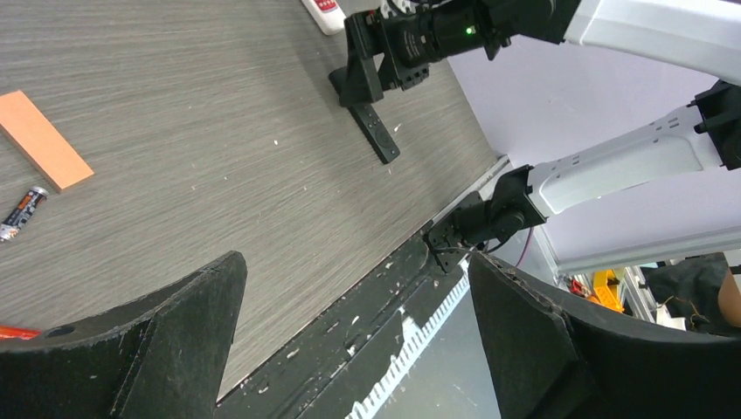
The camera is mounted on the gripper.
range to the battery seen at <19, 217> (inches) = 10.1
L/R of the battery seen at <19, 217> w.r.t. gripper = left
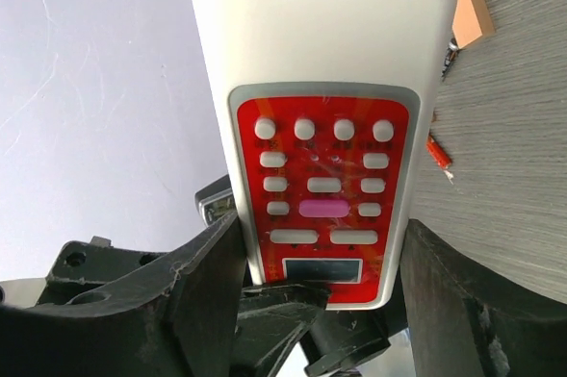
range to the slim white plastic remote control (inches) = 3.4
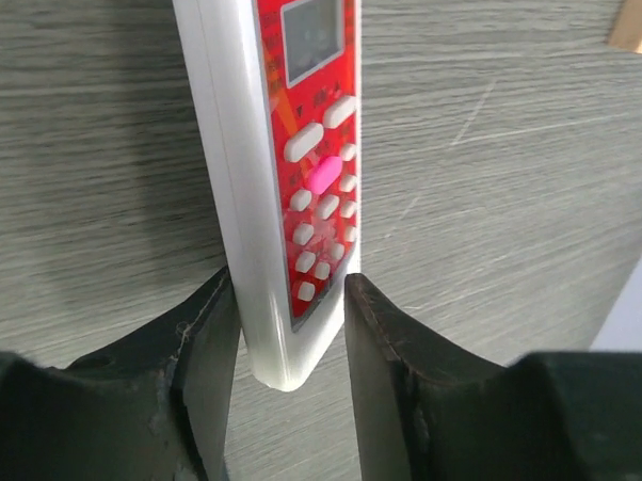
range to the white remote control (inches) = 3.4
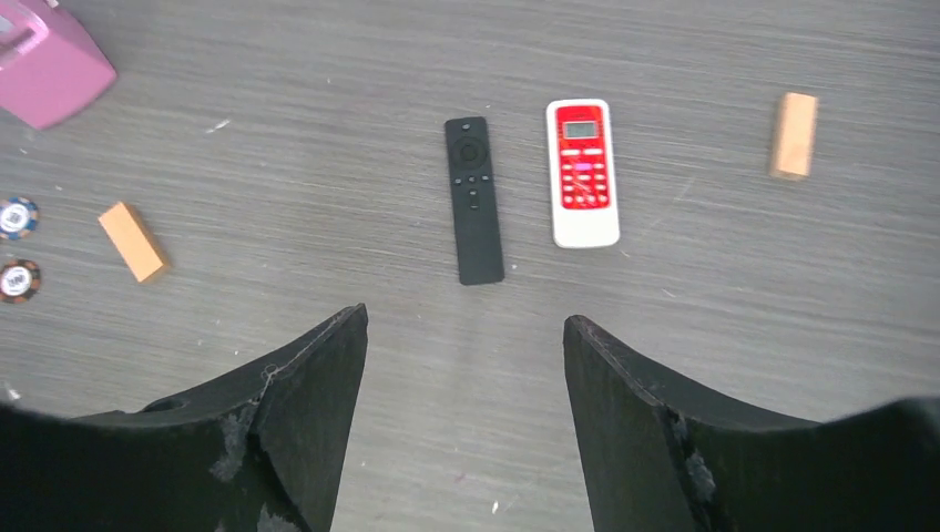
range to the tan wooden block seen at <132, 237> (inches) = 16.6
